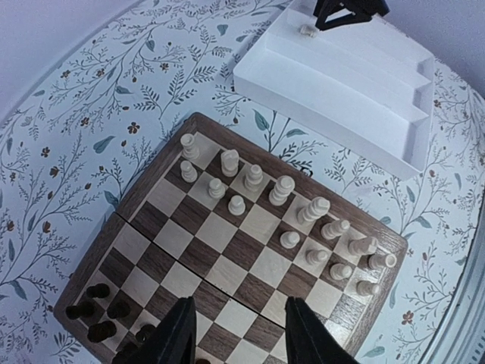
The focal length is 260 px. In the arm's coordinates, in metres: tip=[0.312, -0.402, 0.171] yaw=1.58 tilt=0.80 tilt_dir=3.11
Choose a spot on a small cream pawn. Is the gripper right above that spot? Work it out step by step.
Small cream pawn: pixel (187, 171)
Going straight down, the gripper lands at: (236, 287)
Offset right in the picture ≈ -0.045 m
Offset up in the picture ≈ 0.105 m
Picture right, in the arm's axes = (cos(yaw), sin(yaw)) = (cos(1.58), sin(1.58)) = (-0.009, 1.000)
Picture up, in the arm's axes = (-sin(yaw), cos(yaw)) = (-1.000, -0.009)
Move = offset right × picture right + offset up × picture up = -0.045 × (-0.009, 1.000) + 0.105 × (-1.000, -0.009) = (-0.105, -0.046) m
New position = tip + move = (0.312, -0.402) + (-0.105, -0.046) = (0.207, -0.448) m
Length of the move = √((-0.105)² + (-0.046)²) = 0.115 m
Lined up (within 0.02 m)? 0.115 ≥ 0.02, so no
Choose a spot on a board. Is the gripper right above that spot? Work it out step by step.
Board: pixel (172, 243)
Going straight down, the gripper lands at: (236, 287)
Offset right in the picture ≈ -0.061 m
Offset up in the picture ≈ 0.042 m
Picture right, in the arm's axes = (cos(yaw), sin(yaw)) = (cos(1.58), sin(1.58)) = (-0.009, 1.000)
Picture up, in the arm's axes = (-sin(yaw), cos(yaw)) = (-1.000, -0.009)
Move = offset right × picture right + offset up × picture up = -0.061 × (-0.009, 1.000) + 0.042 × (-1.000, -0.009) = (-0.041, -0.061) m
New position = tip + move = (0.312, -0.402) + (-0.041, -0.061) = (0.271, -0.463) m
Length of the move = √((-0.041)² + (-0.061)²) = 0.073 m
Lined up (within 0.02 m)? 0.073 ≥ 0.02, so no
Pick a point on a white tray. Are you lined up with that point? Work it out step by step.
White tray: pixel (356, 83)
Going straight down, the gripper lands at: (236, 287)
Offset right in the picture ≈ 0.170 m
Offset up in the picture ≈ 0.255 m
Picture right, in the arm's axes = (cos(yaw), sin(yaw)) = (cos(1.58), sin(1.58)) = (-0.009, 1.000)
Picture up, in the arm's axes = (-sin(yaw), cos(yaw)) = (-1.000, -0.009)
Move = offset right × picture right + offset up × picture up = 0.170 × (-0.009, 1.000) + 0.255 × (-1.000, -0.009) = (-0.257, 0.168) m
New position = tip + move = (0.312, -0.402) + (-0.257, 0.168) = (0.055, -0.234) m
Length of the move = √((-0.257)² + 0.168²) = 0.307 m
Lined up (within 0.02 m)? 0.307 ≥ 0.02, so no
